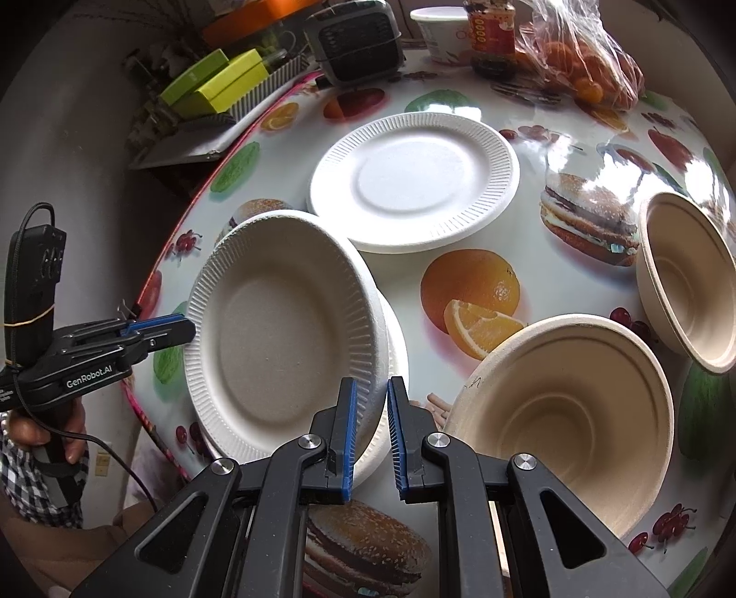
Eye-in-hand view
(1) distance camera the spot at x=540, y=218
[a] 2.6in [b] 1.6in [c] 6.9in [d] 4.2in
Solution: c
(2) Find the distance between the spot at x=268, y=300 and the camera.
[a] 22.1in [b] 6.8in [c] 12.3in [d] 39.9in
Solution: b
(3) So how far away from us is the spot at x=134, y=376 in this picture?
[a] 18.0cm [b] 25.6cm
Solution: b
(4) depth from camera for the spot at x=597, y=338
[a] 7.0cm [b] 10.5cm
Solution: b
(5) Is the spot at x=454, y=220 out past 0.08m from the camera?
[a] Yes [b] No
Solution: a
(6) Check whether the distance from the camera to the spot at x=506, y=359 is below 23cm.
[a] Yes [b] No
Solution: a
